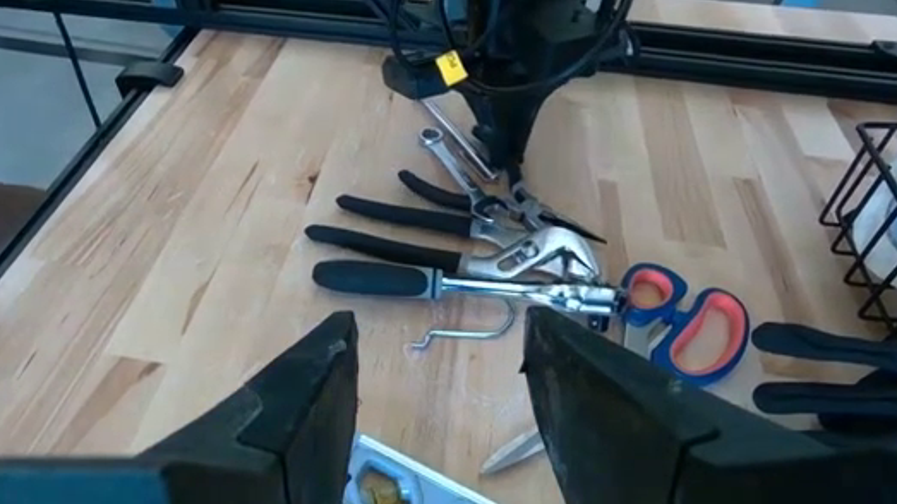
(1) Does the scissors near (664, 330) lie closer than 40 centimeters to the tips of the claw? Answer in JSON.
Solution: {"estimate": true}
